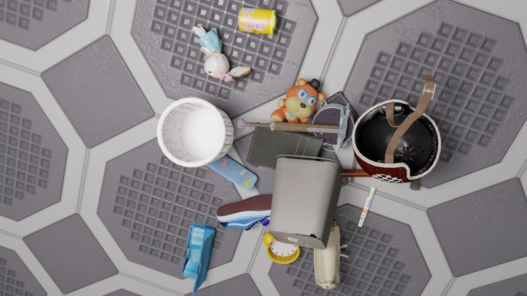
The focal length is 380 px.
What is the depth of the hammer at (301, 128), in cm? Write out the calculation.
Edge pixels: (237, 126), (351, 110)
Real span across the line of sight ~ 33.3 cm
Span in the image = sqrt((351 - 237)**2 + (126 - 110)**2) = 115 px
Depth = focal length * real span / span in the image = 380 * 33.3 / 115 = 110.0 cm
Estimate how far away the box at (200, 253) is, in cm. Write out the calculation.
Edge pixels: (206, 225), (192, 293)
Real span across the line of sight ~ 24.6 cm
Span in the image = sqrt((206 - 192)**2 + (293 - 225)**2) = 69 px
Depth = focal length * real span / span in the image = 380 * 24.6 / 69 = 135.5 cm
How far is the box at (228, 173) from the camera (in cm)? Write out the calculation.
Edge pixels: (209, 162), (251, 189)
Real span across the line of sight ~ 16.1 cm
Span in the image = sqrt((251 - 209)**2 + (189 - 162)**2) = 50 px
Depth = focal length * real span / span in the image = 380 * 16.1 / 50 = 122.4 cm
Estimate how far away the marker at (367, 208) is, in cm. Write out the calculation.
Edge pixels: (374, 186), (359, 226)
Real span across the line of sight ~ 14.1 cm
Span in the image = sqrt((374 - 359)**2 + (226 - 186)**2) = 43 px
Depth = focal length * real span / span in the image = 380 * 14.1 / 43 = 124.6 cm
